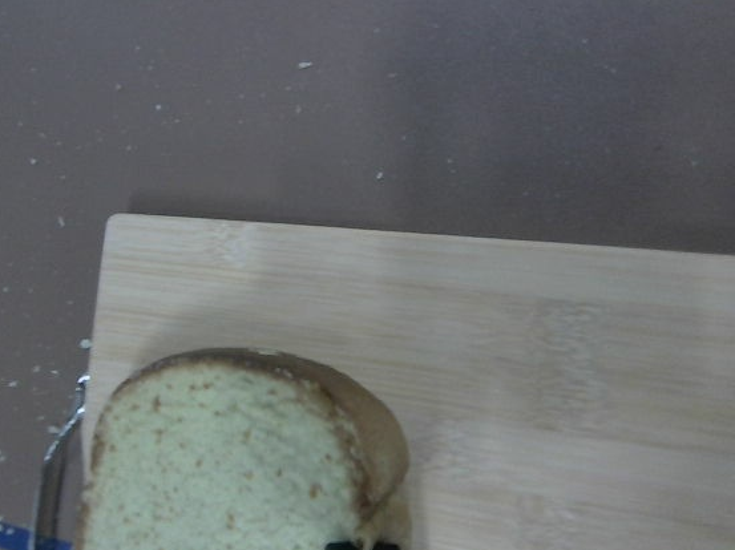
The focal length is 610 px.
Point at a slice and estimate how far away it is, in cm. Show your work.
Position in the image: (237, 457)
Edge pixels: (92, 459), (407, 459)
Span in the image = 407 - 92 = 315 px
True span ~ 9.1 cm
Distance from the camera = focal length * true span / span in the image = 610 * 9.1 / 315 = 17.6 cm
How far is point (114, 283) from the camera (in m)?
0.225
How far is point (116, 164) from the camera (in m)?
0.250
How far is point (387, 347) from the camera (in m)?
0.194
